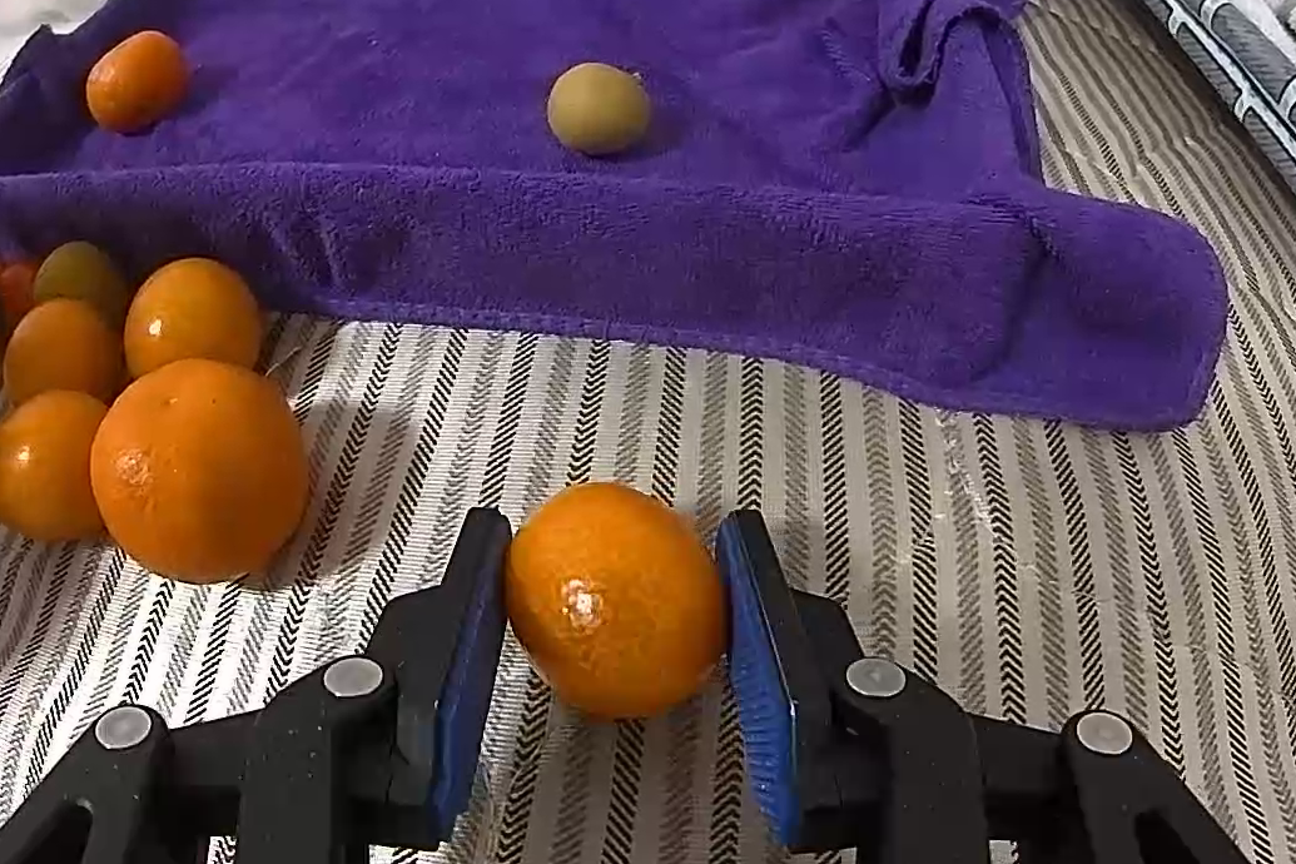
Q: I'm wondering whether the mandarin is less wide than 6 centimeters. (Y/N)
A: Y
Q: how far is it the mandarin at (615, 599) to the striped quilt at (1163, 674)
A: 10.0 centimeters
